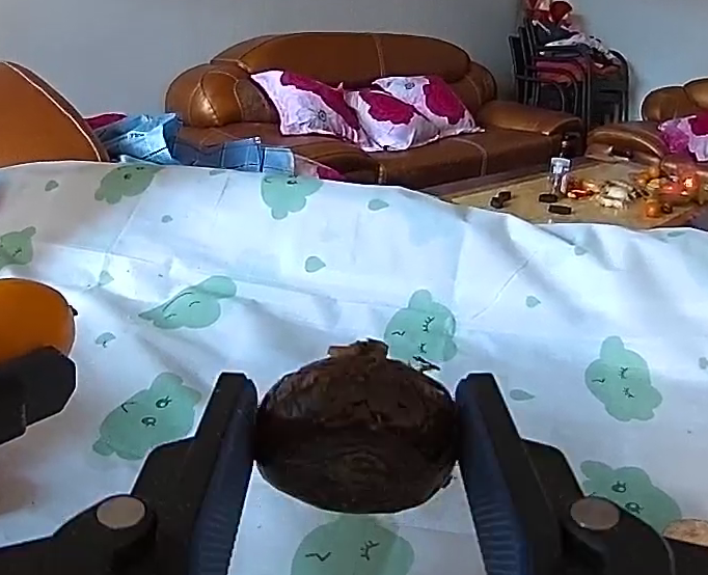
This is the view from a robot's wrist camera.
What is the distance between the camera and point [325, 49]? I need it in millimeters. 2941 mm.
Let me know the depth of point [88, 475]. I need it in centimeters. 24.6 cm.
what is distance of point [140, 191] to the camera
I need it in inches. 18.1 in.
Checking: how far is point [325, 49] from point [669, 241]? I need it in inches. 111.0 in.
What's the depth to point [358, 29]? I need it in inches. 131.2 in.
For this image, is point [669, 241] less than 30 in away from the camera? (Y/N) Y.
